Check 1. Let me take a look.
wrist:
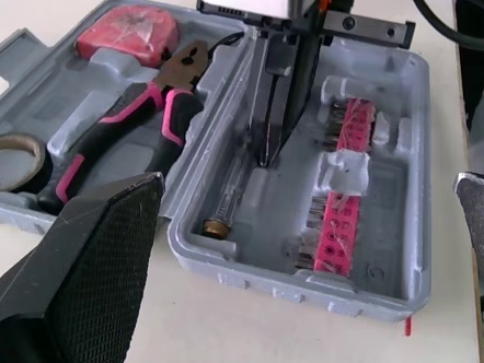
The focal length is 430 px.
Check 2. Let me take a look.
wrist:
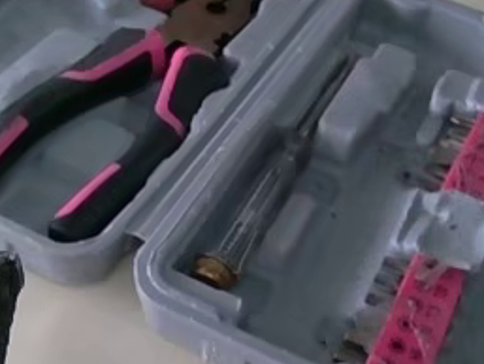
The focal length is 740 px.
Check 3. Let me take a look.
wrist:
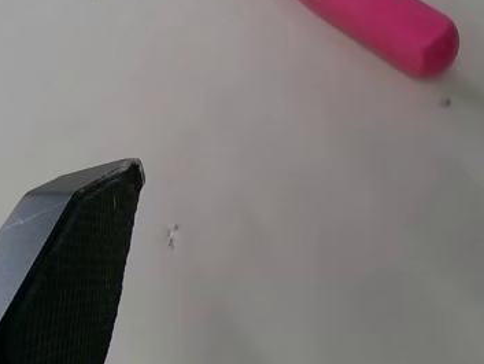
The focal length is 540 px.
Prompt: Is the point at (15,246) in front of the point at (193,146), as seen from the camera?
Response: Yes.

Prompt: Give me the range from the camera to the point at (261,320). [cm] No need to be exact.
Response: 15

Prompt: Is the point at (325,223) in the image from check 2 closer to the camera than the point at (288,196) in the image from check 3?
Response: No.

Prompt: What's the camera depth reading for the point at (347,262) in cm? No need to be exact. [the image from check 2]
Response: 23

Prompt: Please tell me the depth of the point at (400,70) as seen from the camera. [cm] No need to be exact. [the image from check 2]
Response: 29

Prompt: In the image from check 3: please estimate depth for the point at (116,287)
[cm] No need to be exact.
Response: 9

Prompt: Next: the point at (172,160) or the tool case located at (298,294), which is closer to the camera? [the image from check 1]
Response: tool case located at (298,294)

